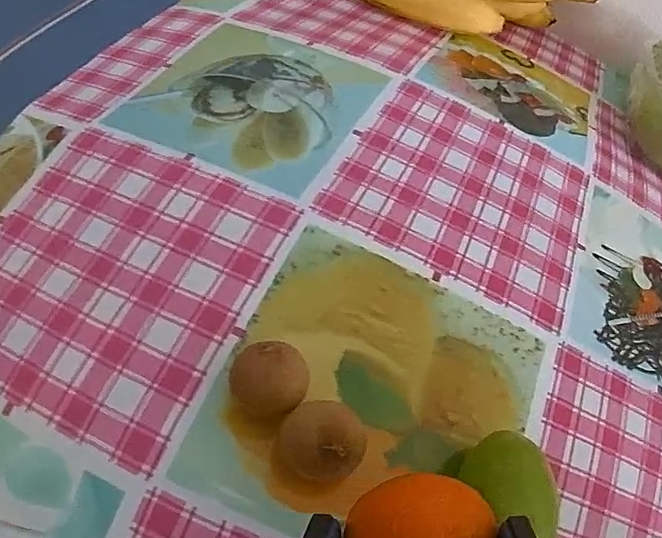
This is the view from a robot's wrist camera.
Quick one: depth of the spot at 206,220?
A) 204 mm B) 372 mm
A
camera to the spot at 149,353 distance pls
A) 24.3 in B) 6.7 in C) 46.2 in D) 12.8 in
B
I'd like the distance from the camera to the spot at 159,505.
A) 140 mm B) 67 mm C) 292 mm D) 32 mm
A
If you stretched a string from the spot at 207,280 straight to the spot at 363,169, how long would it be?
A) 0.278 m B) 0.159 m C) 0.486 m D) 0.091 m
D
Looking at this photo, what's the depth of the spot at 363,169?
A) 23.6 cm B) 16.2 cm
A
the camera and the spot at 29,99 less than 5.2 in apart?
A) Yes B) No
B
